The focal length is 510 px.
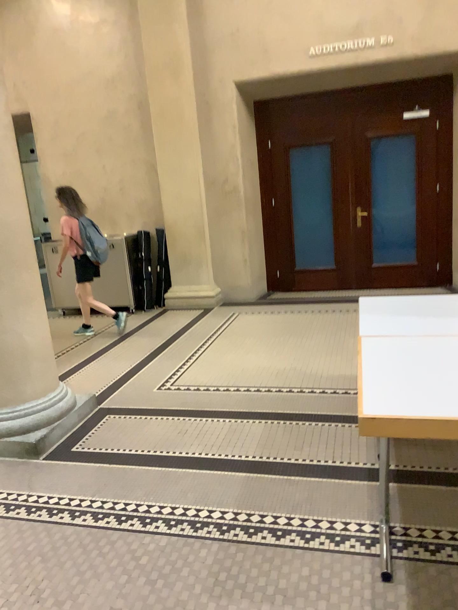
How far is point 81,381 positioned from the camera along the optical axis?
422cm

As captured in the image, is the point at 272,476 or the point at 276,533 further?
the point at 272,476

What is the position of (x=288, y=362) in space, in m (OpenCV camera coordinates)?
(0.52, 0.55, 4.32)

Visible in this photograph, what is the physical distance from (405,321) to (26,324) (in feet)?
7.33

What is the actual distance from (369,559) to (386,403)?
0.75 meters

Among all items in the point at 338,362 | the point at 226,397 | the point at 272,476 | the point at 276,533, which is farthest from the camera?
the point at 338,362

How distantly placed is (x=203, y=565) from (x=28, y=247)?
6.86 feet

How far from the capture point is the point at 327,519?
7.44ft

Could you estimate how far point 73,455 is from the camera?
3018 millimetres

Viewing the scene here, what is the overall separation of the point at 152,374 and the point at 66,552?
84.8 inches

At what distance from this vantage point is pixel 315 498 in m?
2.42

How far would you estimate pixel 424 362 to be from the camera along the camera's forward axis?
79.3 inches

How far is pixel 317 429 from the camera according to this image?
3.11 metres

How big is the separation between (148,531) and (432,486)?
4.44 ft

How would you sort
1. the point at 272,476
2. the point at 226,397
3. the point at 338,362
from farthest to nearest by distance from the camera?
the point at 338,362, the point at 226,397, the point at 272,476

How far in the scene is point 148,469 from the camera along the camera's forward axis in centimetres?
281

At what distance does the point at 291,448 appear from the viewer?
2.90m

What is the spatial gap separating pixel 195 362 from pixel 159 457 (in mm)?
1641

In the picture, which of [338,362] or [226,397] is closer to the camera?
[226,397]

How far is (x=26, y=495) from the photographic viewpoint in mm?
2650

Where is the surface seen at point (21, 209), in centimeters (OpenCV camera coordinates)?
(-127, -54, 310)

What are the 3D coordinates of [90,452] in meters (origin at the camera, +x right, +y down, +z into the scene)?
(-0.82, 0.93, 3.03)
